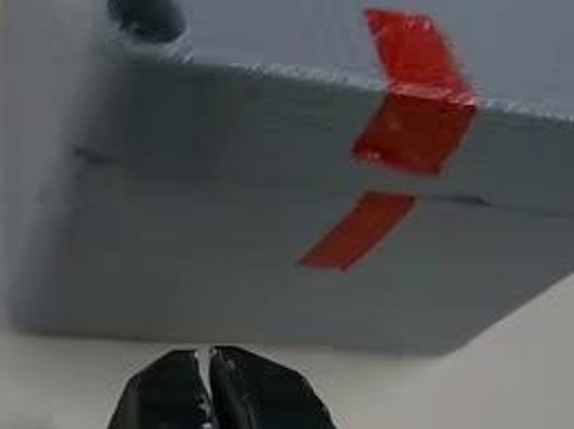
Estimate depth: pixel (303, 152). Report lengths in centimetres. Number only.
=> 9.0
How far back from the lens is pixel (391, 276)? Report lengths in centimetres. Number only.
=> 11.5
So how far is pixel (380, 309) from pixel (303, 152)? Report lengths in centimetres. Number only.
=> 4.0
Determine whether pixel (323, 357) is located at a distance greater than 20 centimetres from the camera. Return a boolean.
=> false
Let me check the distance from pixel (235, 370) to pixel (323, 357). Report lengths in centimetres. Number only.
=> 4.6
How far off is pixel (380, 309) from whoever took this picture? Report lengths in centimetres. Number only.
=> 12.3
